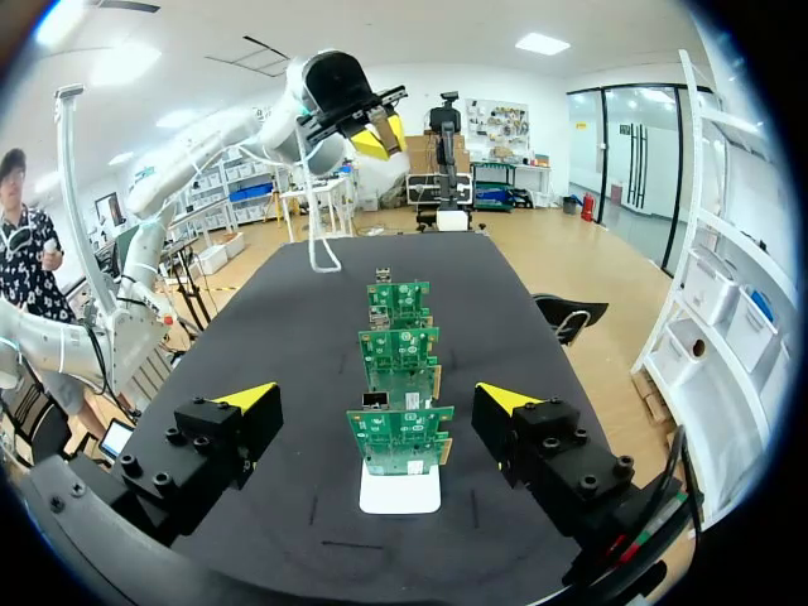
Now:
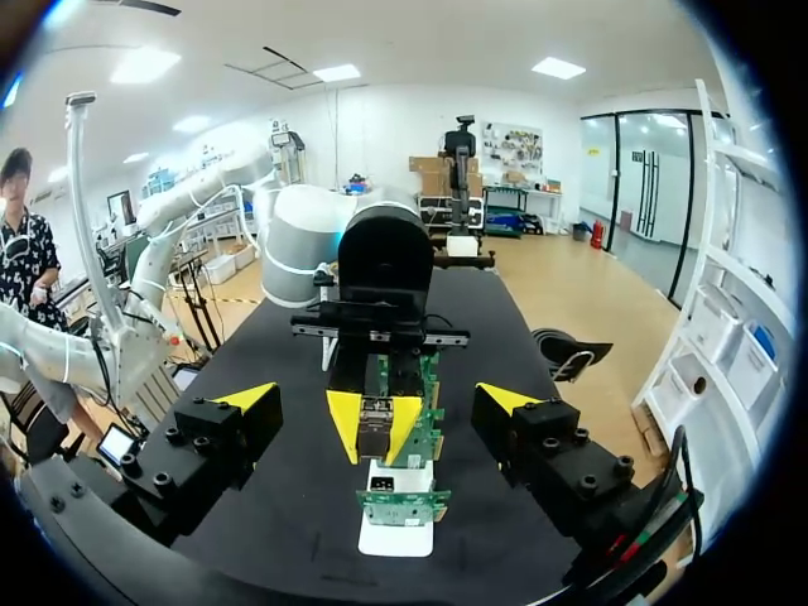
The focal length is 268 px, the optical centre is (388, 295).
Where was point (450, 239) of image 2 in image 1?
[439, 214]
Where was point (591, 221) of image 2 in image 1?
[581, 194]
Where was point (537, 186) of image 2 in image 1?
[525, 160]
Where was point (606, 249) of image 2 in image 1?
[597, 221]
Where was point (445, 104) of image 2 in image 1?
[428, 82]
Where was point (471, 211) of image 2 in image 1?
[459, 186]
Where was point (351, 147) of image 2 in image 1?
hidden
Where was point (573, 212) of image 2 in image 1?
[563, 186]
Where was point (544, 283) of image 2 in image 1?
[536, 254]
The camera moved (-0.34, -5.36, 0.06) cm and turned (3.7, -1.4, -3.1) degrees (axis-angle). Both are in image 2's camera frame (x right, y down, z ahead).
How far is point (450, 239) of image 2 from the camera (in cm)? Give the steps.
Match in image 1: (439, 214)
Lens distortion: small
Corrected for the turn = (439, 214) rotated by (-3.7, 1.4, 3.1) degrees = (449, 235)
Shift in y = 235 − 239 = -4 px, too small to triangulate
Depth by eye ≈ 243.5 cm
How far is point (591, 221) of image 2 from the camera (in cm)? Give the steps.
Match in image 1: (581, 194)
Lens distortion: too large to triangulate
Depth by eye ≈ 355.7 cm
